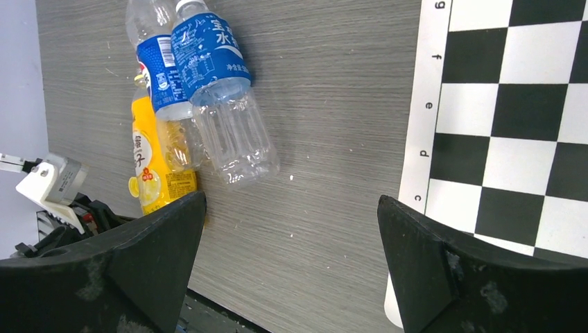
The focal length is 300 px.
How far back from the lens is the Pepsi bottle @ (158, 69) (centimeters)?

31.0 cm

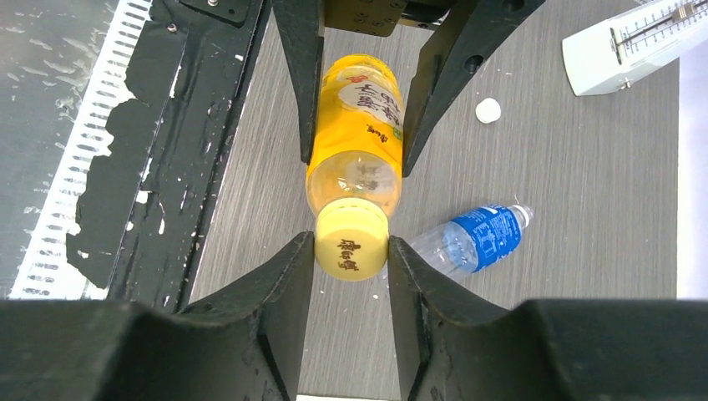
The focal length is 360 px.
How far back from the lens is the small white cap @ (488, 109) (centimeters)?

48.4 cm

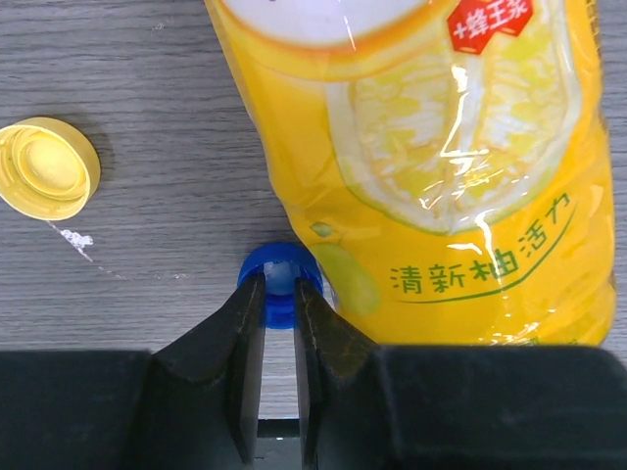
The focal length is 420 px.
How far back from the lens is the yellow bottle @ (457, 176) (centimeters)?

8.6 cm

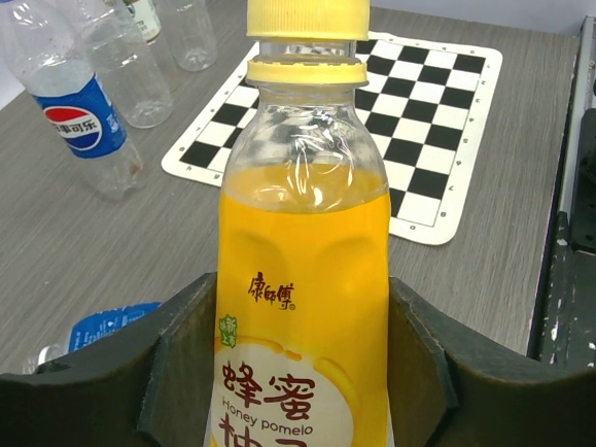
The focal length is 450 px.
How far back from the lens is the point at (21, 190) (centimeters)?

52.4 cm

